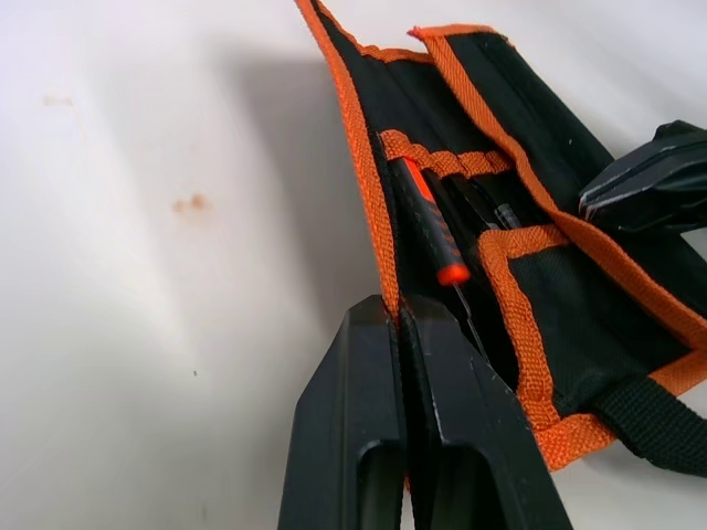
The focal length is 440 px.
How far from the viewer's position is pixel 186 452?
0.305 ft

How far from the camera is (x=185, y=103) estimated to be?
0.15 m

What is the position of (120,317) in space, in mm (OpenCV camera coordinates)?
(-57, 13, 106)

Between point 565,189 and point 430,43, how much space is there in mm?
81

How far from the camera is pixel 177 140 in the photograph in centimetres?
13.9

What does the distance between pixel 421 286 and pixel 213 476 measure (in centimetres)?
6.5

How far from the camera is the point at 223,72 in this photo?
0.16 metres

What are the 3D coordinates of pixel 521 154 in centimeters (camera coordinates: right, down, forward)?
(6.3, -4.1, 16.1)

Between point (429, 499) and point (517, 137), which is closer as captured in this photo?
point (429, 499)

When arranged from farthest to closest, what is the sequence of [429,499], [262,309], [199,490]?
1. [262,309]
2. [199,490]
3. [429,499]

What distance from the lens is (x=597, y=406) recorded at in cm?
10.2

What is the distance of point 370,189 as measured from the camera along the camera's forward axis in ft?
0.34

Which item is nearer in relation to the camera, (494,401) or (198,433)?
(494,401)

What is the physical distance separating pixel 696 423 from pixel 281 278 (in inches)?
4.37

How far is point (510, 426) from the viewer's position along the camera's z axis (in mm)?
60

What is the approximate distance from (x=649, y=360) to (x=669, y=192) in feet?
0.18

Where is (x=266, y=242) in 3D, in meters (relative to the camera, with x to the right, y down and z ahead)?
(-0.025, -0.006, 0.126)

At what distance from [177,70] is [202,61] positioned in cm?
1.1

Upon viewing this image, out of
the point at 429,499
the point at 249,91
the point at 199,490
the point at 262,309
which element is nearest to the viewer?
the point at 429,499

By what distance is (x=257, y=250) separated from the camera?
12.4cm

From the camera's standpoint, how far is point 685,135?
0.491ft

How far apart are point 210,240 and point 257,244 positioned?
1.3 cm

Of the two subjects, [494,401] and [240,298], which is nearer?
[494,401]
